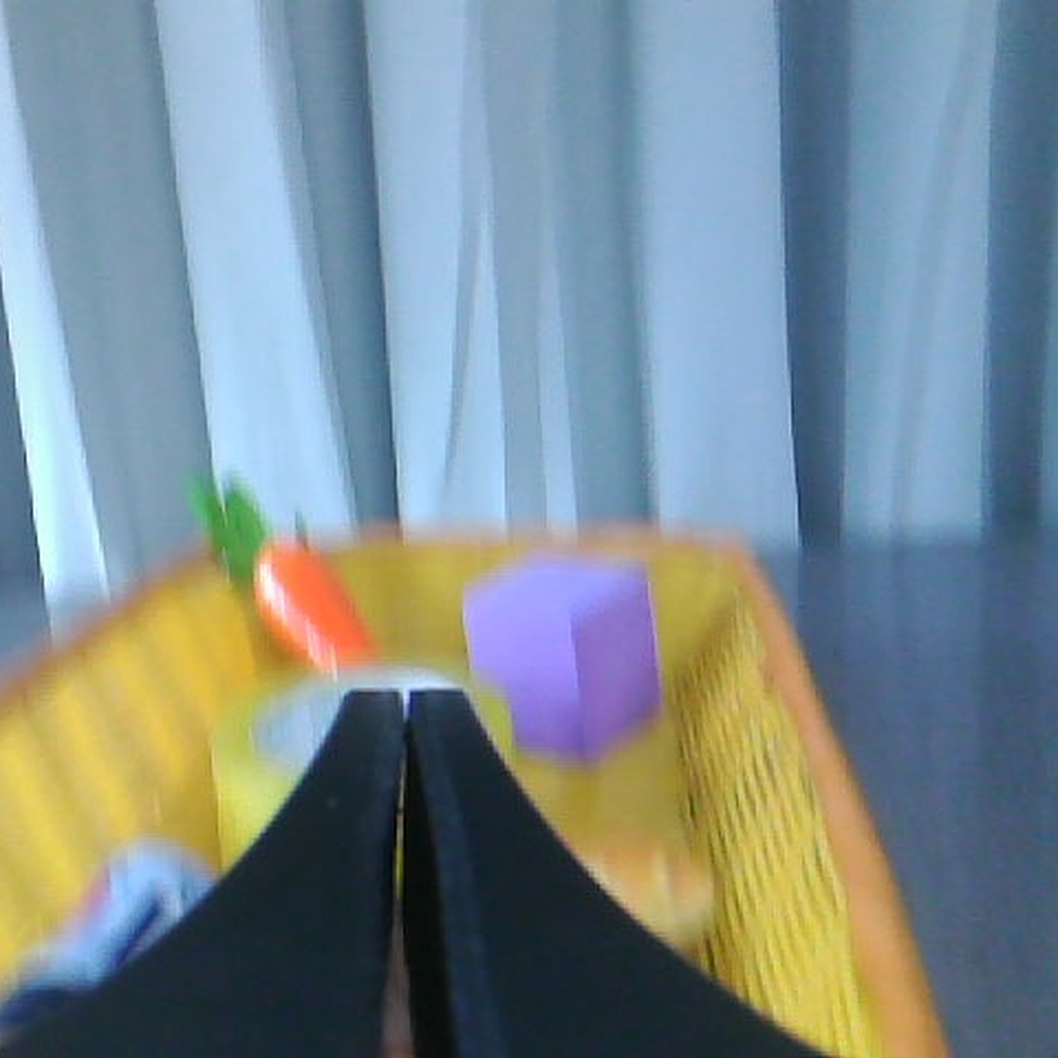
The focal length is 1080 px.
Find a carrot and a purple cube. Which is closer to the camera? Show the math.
Carrot: pixel (305, 605), depth ~ 53.2 cm
Purple cube: pixel (558, 629), depth ~ 44.7 cm
Comparison: 44.7 < 53.2
Answer: purple cube
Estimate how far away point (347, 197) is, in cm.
73.9
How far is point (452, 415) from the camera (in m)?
0.753
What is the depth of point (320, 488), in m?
0.771
